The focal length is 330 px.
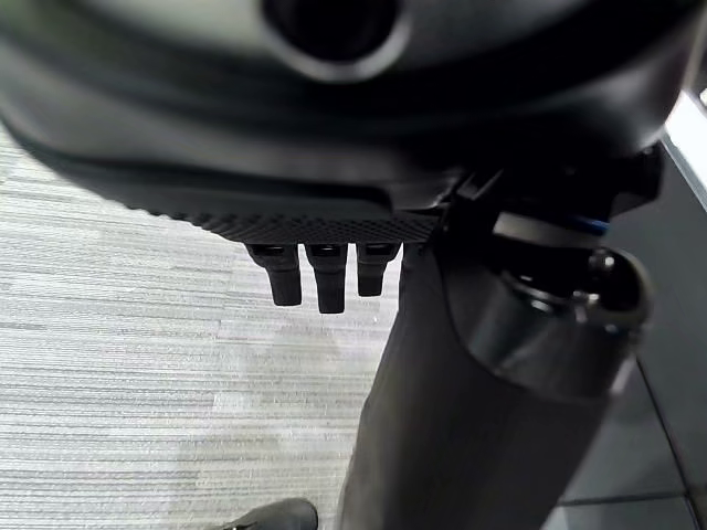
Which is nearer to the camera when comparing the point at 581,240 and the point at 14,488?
the point at 581,240

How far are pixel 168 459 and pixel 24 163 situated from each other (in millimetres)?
672

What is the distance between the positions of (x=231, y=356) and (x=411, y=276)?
624 mm

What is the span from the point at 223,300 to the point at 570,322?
68.7cm

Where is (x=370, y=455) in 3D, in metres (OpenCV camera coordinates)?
(0.000, 0.046, 0.087)

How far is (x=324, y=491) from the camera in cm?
57.3

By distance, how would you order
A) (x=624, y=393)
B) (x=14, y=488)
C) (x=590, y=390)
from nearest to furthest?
1. (x=590, y=390)
2. (x=14, y=488)
3. (x=624, y=393)

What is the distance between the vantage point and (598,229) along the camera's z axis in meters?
0.067

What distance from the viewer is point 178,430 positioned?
55.8 cm

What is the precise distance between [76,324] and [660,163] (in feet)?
2.555

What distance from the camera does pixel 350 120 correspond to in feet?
0.164

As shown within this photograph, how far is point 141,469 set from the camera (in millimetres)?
525

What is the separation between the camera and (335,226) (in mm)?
77

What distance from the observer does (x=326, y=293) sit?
224mm

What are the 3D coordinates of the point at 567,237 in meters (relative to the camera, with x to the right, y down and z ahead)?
(0.038, -0.008, 0.066)

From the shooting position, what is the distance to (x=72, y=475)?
50.1 centimetres

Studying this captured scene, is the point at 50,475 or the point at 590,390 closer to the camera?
the point at 590,390

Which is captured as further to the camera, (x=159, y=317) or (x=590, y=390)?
(x=159, y=317)

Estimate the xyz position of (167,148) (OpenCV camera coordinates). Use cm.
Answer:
(-3.3, -2.1, 5.5)

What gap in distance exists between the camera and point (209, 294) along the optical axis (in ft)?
2.173

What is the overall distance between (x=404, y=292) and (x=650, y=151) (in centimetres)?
6.2

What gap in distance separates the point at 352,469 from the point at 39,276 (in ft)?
2.562

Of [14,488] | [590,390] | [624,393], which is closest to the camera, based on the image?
[590,390]
